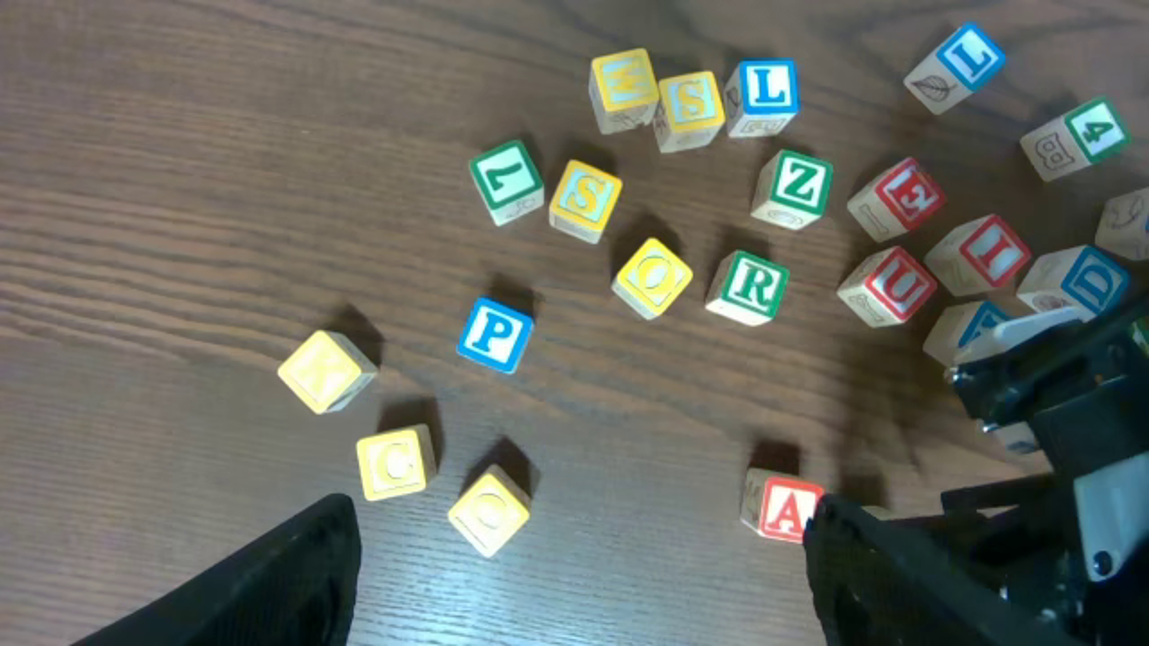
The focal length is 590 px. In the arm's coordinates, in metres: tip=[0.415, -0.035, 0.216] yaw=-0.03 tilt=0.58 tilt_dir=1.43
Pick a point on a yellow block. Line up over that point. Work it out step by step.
Yellow block: at (489, 514)
Spot straight below the gripper: (547, 433)
Gap right in the picture: about -0.028 m
Gap up in the picture: about -0.036 m
Picture right, in the arm's axes = (cos(yaw), sin(yaw)) = (cos(-0.03), sin(-0.03)) = (1.000, -0.030)
Picture up, in the arm's axes = (-sin(yaw), cos(yaw)) = (0.030, 1.000)
Move = gap right * picture right + gap up * picture up = -0.028 * (1.000, -0.030) + (-0.036) * (0.030, 1.000) = (-0.029, -0.035) m
Goal = tip + move = (0.415, -0.035) + (-0.029, -0.035) = (0.386, -0.070) m
Distance to move = sqrt((-0.029)^2 + (-0.035)^2) = 0.045 m
Lined up before the move (within 0.02 m)? 0.045 >= 0.02, so no
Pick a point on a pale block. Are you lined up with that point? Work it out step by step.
Pale block: at (979, 257)
Spot straight below the gripper: (547, 433)
Gap right in the picture: about 0.226 m
Gap up in the picture: about 0.095 m
Picture right, in the arm's axes = (cos(yaw), sin(yaw)) = (cos(-0.03), sin(-0.03)) = (1.000, -0.030)
Picture up, in the arm's axes = (-sin(yaw), cos(yaw)) = (0.030, 1.000)
Move = gap right * picture right + gap up * picture up = 0.226 * (1.000, -0.030) + 0.095 * (0.030, 1.000) = (0.229, 0.088) m
Goal = tip + move = (0.415, -0.035) + (0.229, 0.088) = (0.644, 0.053) m
Distance to move = sqrt(0.229^2 + 0.088^2) = 0.245 m
Lined up (within 0.02 m)? 0.245 >= 0.02, so no
